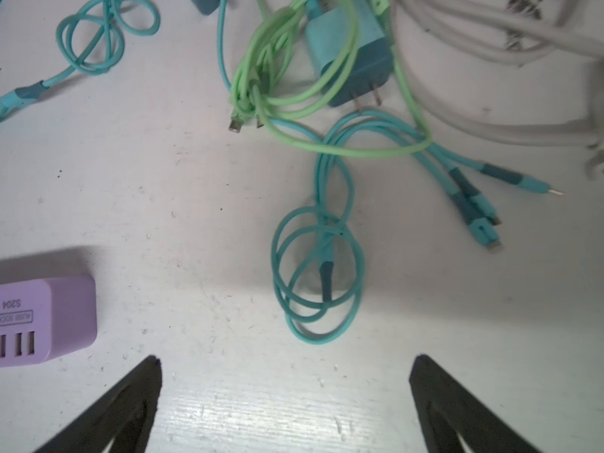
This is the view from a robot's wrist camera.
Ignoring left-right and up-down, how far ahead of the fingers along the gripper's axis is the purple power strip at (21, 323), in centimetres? about 5.8 cm
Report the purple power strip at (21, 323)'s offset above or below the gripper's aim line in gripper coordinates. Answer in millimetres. 39 mm down
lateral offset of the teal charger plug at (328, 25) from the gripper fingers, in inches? 1.0 in to the right
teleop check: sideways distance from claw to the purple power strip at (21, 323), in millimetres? 169 mm to the left
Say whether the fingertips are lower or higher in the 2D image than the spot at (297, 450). higher
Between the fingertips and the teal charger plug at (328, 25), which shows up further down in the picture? the fingertips
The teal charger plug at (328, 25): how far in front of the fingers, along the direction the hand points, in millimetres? about 122 mm
